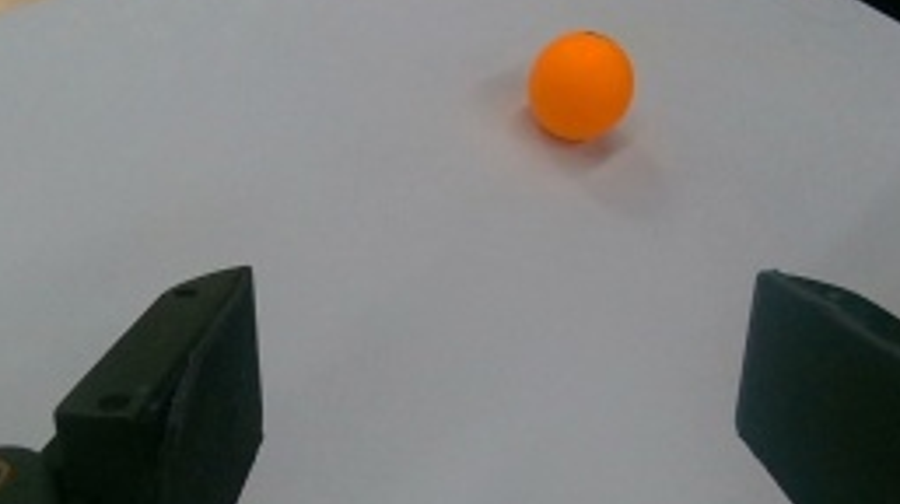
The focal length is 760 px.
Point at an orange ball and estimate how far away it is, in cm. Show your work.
Location: (579, 85)
Opposite edges: (581, 33), (581, 141)
Apparent size = 141 - 33 = 108 px
True size ≈ 3.9 cm
Depth = focal length · true size / apparent size = 760 · 3.9 / 108 = 27.4 cm
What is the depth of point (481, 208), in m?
0.271
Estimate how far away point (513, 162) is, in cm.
28.8
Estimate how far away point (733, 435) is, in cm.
23.5
